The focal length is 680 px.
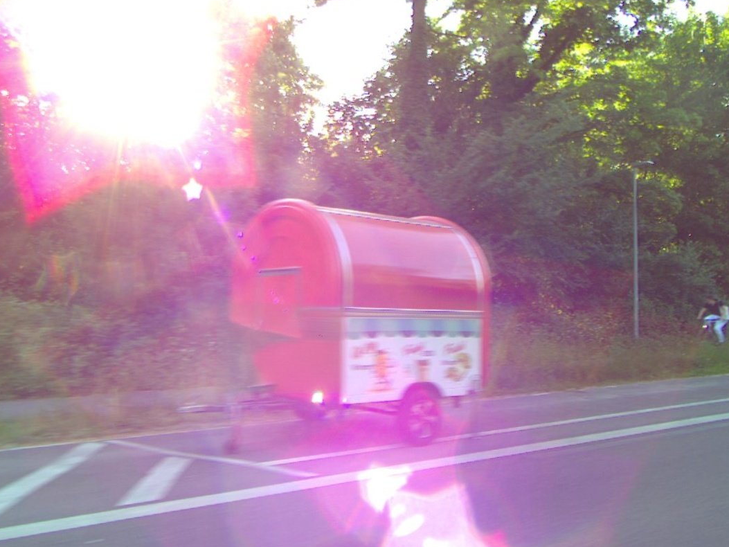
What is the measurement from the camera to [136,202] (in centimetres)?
1302

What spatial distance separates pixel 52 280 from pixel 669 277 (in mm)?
20397

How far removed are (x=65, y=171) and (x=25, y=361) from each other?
1711 centimetres

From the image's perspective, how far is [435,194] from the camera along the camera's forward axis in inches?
599

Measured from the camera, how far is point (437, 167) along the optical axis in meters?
16.9

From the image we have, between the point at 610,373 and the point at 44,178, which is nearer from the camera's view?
the point at 610,373

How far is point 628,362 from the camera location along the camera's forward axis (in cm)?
1411

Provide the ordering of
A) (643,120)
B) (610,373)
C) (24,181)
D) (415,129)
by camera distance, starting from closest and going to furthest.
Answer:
1. (610,373)
2. (415,129)
3. (643,120)
4. (24,181)

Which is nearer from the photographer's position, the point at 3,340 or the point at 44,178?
the point at 3,340

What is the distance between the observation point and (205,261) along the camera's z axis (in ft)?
41.5

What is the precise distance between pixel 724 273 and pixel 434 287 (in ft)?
92.2

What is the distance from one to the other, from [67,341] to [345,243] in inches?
269

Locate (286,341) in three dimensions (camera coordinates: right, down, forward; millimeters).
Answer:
(-797, 660, 6897)

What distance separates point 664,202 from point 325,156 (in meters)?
11.5

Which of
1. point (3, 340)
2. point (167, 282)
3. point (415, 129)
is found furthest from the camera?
point (415, 129)

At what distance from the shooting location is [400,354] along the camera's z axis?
22.9ft

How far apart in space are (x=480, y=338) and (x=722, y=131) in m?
31.4

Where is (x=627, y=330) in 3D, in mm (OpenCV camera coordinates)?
(7909, 1682, 22218)

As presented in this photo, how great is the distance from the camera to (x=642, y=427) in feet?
26.1

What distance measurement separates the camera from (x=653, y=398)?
33.9 feet

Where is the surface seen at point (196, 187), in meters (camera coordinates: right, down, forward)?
(-3.41, -1.68, 13.47)

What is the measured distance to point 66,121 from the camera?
26870mm

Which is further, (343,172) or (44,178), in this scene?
(44,178)
